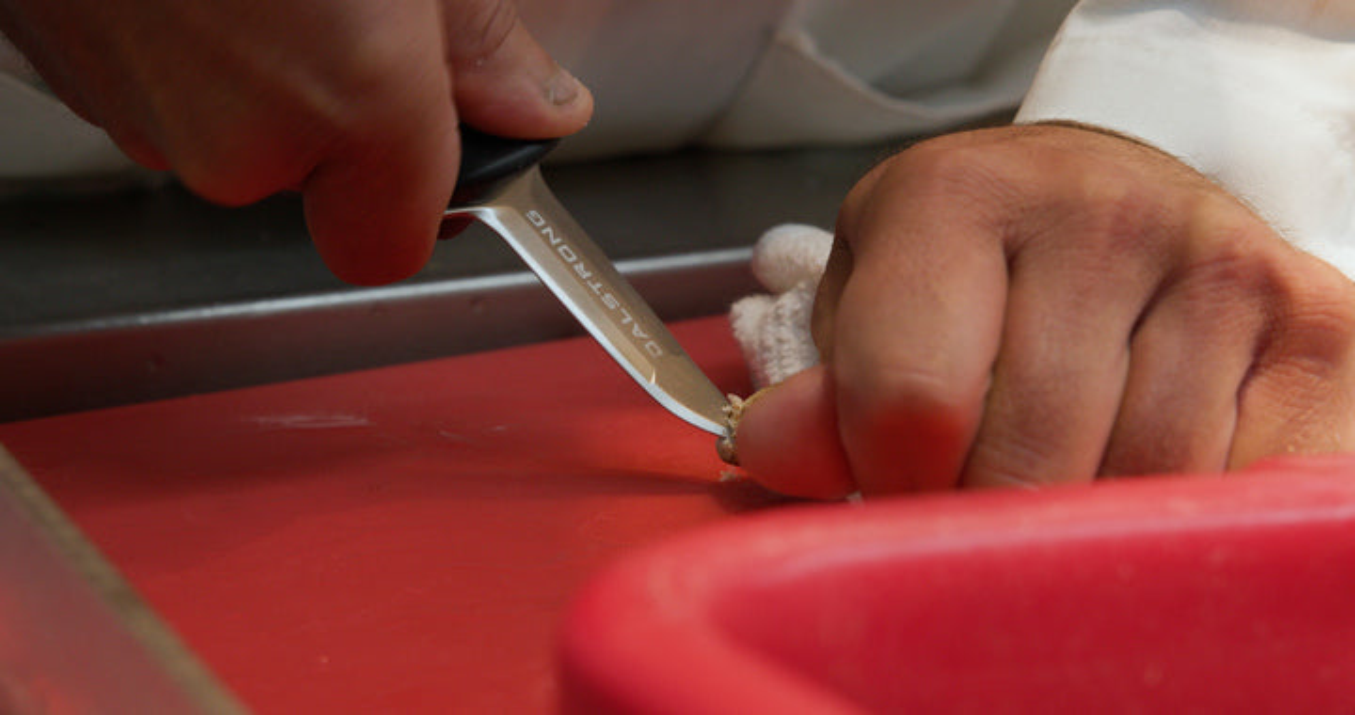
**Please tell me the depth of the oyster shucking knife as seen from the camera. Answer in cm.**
33.6

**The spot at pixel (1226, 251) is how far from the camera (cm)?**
28.7

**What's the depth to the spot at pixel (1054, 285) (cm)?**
28.2

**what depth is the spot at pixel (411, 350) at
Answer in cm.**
39.6

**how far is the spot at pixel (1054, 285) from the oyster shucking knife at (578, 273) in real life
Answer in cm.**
9.0

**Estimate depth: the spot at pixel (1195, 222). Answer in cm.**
28.8

